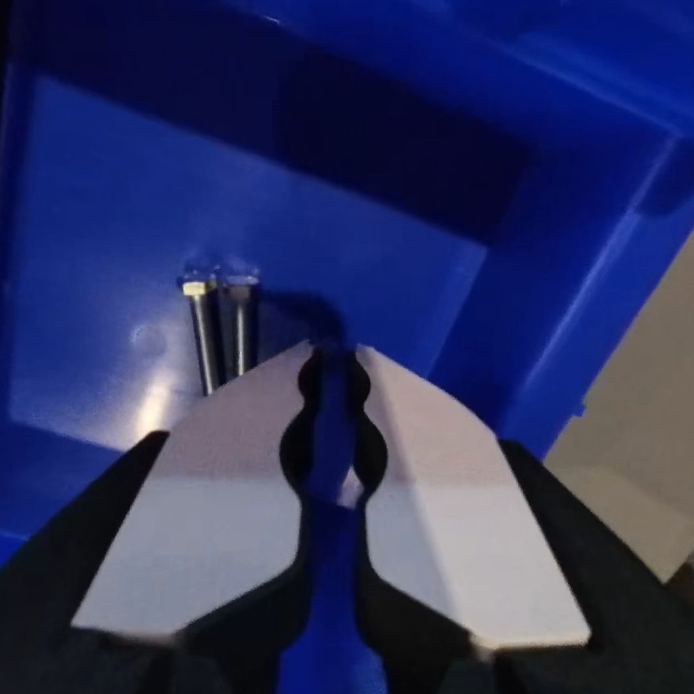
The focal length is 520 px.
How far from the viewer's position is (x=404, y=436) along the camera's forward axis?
0.094 m

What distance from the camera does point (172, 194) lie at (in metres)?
0.145

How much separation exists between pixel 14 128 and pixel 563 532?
155mm

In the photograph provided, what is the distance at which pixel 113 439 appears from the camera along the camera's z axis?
0.171 meters

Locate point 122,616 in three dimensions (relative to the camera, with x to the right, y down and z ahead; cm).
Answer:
(-2.8, 3.4, 6.1)

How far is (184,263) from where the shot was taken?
152mm

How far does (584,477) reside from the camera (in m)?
0.196

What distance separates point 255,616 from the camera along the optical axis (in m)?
0.064

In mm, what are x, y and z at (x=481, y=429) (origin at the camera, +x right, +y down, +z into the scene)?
(25, 16, 97)

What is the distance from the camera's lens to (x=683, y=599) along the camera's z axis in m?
0.416

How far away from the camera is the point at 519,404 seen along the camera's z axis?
12.3cm

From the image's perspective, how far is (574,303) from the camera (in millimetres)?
115

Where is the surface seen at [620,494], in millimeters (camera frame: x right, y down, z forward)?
(105, 58, 200)

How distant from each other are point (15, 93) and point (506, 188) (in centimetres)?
12.8
